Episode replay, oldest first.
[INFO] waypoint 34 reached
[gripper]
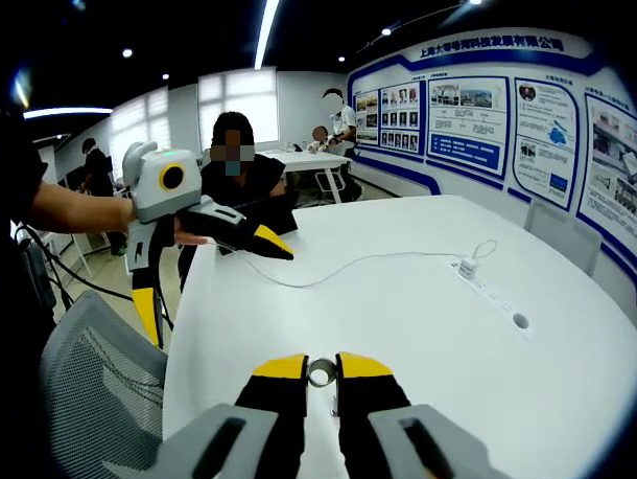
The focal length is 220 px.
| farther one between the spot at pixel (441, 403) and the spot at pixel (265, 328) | spot at pixel (265, 328) |
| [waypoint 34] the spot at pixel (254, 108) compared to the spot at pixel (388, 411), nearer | spot at pixel (388, 411) |
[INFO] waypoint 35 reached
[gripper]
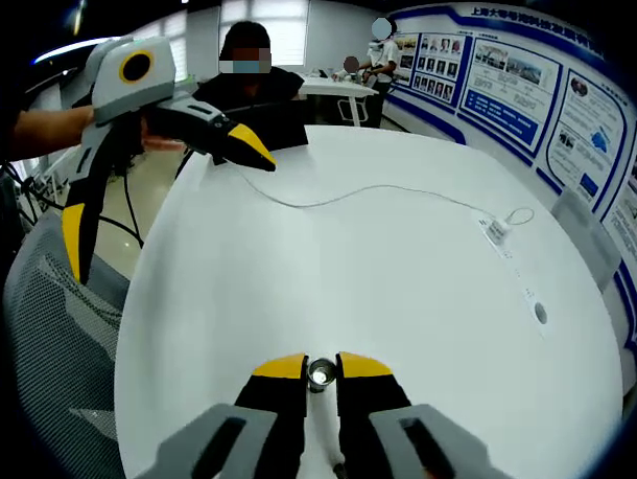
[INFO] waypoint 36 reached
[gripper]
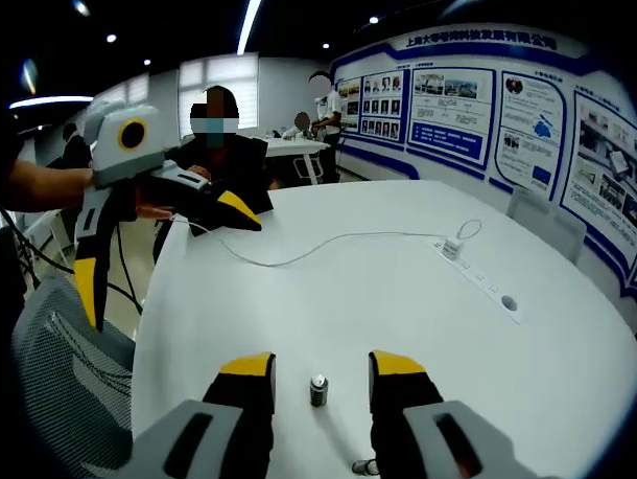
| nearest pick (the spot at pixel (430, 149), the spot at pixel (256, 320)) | spot at pixel (256, 320) |
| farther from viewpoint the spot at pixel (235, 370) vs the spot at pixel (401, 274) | spot at pixel (401, 274) |
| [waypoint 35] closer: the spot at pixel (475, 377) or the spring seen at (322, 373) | spring seen at (322, 373) |
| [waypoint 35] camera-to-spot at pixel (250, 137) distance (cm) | 15 |
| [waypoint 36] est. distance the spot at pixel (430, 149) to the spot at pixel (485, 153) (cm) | 77 |
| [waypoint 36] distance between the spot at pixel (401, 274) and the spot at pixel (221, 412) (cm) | 35 |
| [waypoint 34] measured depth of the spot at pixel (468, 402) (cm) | 17 |
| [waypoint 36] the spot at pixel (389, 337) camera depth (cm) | 25 |
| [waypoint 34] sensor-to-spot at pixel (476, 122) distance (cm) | 159 |
